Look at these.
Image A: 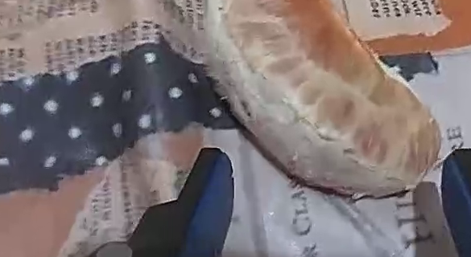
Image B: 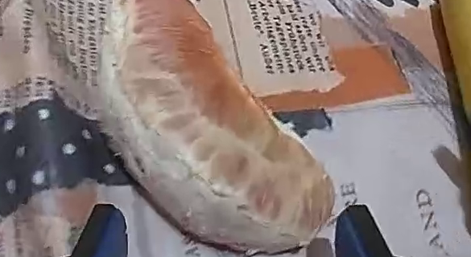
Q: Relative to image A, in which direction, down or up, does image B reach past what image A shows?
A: up
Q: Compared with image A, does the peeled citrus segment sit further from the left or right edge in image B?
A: right
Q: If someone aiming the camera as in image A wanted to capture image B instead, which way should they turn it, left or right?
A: right
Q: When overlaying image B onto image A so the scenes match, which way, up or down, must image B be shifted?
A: up
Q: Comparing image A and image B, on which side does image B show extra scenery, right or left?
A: right
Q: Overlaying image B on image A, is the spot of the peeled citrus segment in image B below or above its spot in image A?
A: below
